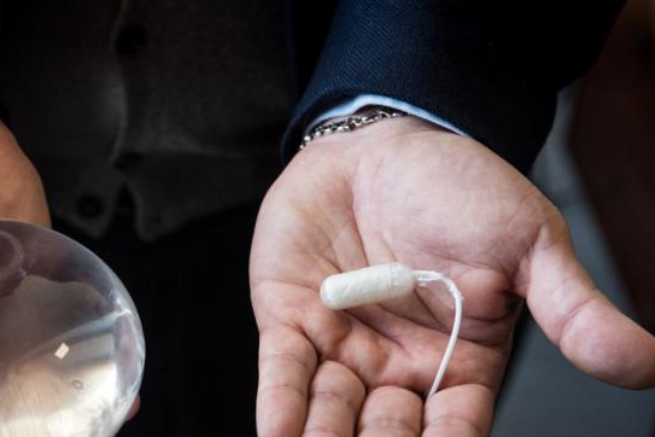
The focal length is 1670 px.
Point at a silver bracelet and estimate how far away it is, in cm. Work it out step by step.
Location: (351, 122)
Endpoints: (299, 144), (408, 114)
Size in the image = √((408 - 299)² + (144 - 114)²) = 113 px
Actual size ≈ 4.1 cm
Depth = focal length · actual size / size in the image = 1670 · 4.1 / 113 = 60.6 cm
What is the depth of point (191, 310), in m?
0.677
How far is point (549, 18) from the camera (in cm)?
58.9
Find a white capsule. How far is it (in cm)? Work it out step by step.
Location: (367, 286)
Endpoints: (319, 295), (415, 277)
Size in the image = √((415 - 319)² + (295 - 277)²) = 98 px
Actual size ≈ 3.3 cm
Depth = focal length · actual size / size in the image = 1670 · 3.3 / 98 = 56.2 cm
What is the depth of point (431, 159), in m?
0.566
